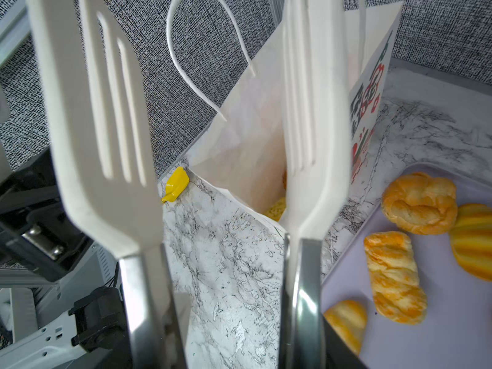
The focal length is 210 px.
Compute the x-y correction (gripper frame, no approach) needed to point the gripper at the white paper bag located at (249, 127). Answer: right by 1.7 cm; up by 3.0 cm
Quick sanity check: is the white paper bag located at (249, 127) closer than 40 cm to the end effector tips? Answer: yes
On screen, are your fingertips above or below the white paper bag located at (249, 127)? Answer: below
